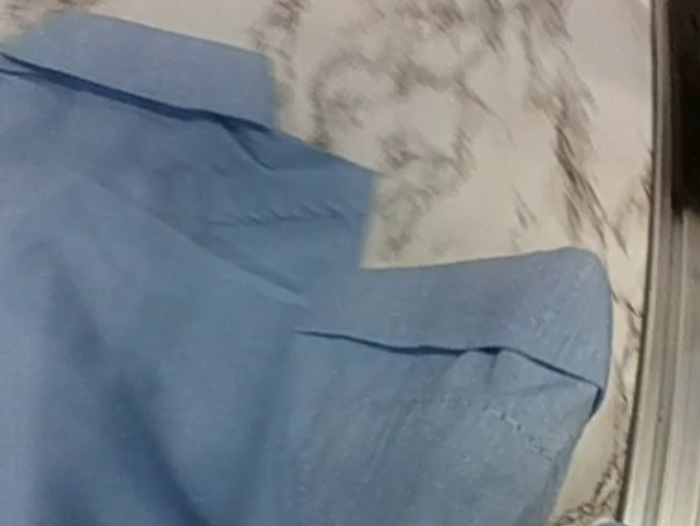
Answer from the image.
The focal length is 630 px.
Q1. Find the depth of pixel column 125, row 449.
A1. 18.4 cm

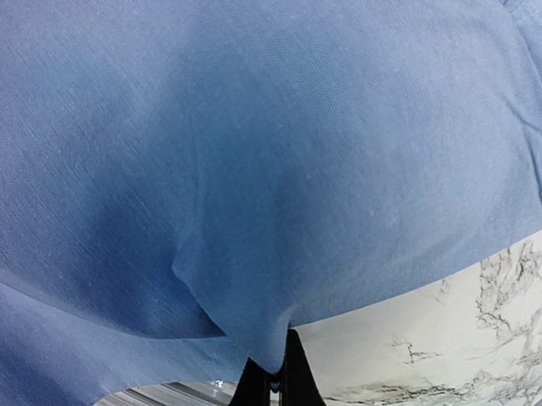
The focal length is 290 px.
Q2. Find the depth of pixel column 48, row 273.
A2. 8.5 cm

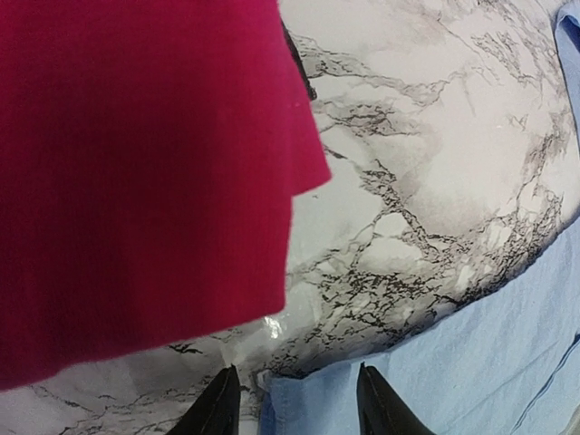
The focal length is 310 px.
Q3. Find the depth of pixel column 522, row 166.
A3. 16.7 cm

